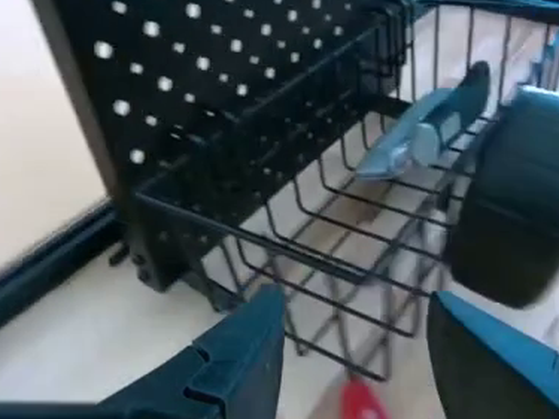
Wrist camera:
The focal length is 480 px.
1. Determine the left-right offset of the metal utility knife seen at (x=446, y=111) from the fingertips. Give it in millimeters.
right 89mm
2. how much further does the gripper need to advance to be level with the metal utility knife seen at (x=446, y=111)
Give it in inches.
10.8in
